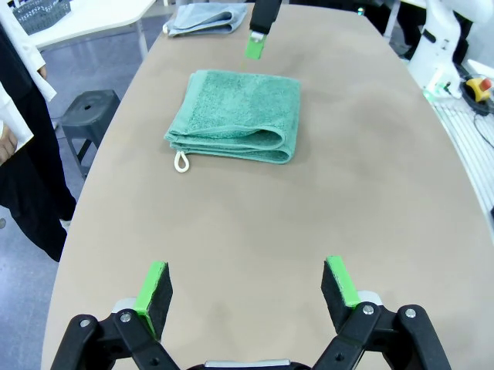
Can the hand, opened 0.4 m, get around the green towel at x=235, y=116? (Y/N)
Y.

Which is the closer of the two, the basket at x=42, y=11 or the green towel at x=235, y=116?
It looks like the green towel is nearer.

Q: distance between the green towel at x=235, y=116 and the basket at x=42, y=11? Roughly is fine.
I get 108 cm.

